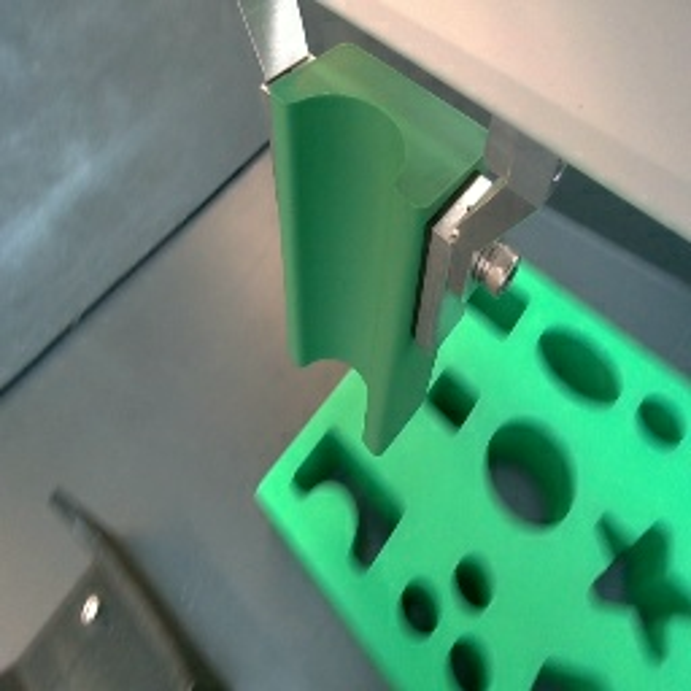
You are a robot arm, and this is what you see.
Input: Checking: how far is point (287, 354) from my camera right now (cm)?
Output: Close to 35.4 centimeters.
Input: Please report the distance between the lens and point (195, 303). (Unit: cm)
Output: 38.1 centimeters.
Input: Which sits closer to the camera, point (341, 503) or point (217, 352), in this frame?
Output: Point (341, 503).
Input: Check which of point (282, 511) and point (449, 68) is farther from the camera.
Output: Point (282, 511) is more distant.
